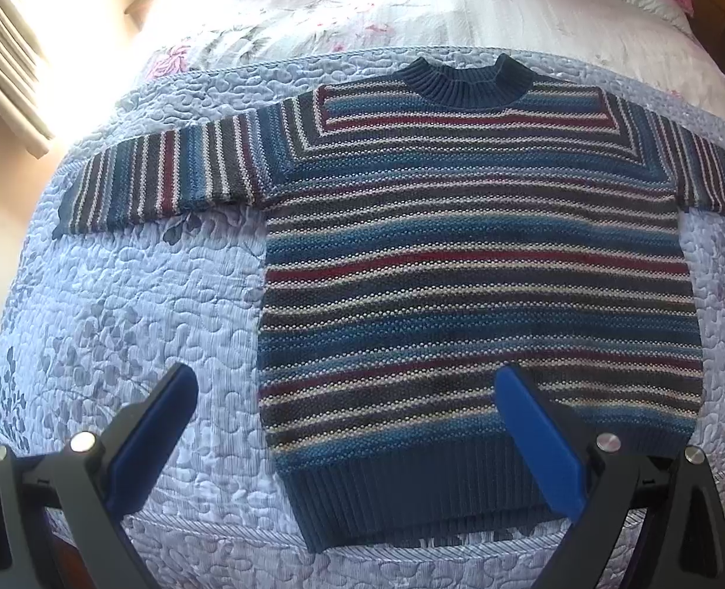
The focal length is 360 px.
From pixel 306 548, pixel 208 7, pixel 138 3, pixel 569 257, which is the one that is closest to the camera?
pixel 306 548

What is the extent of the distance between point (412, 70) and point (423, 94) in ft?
0.148

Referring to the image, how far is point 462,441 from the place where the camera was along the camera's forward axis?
293 millimetres

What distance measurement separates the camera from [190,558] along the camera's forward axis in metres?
0.271

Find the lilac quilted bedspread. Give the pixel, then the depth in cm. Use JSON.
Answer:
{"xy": [128, 305], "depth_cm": 35.4}

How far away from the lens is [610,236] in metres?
0.337

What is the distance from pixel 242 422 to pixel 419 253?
24.2 cm

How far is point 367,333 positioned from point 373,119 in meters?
0.272

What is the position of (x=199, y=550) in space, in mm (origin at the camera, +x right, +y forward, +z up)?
(-163, 275, -271)

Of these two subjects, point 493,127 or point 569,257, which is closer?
point 569,257

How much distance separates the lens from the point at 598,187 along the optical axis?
0.354 m

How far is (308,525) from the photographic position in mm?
277

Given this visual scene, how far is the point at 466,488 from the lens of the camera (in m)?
0.277

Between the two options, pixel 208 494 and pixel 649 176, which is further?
pixel 649 176

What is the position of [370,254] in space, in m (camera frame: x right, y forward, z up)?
(0.008, 0.360, 0.040)

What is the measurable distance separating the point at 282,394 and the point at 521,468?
0.764 ft

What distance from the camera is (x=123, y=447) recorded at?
7.0 cm

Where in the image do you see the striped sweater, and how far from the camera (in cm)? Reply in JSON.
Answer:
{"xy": [475, 264], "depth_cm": 34.1}

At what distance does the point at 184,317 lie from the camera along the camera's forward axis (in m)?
0.354
